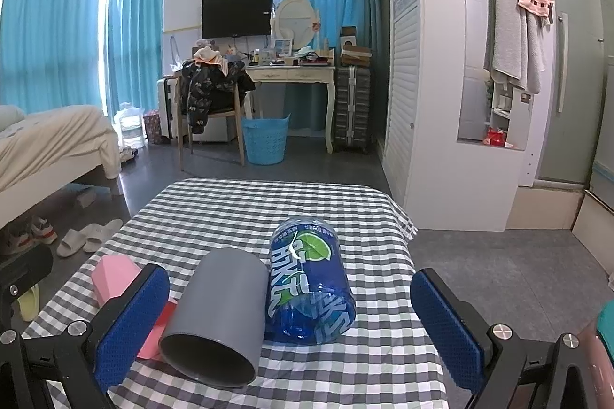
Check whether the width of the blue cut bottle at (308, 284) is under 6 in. yes
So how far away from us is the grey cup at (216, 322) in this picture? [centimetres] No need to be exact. 16 cm
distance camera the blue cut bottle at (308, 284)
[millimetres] 195 mm
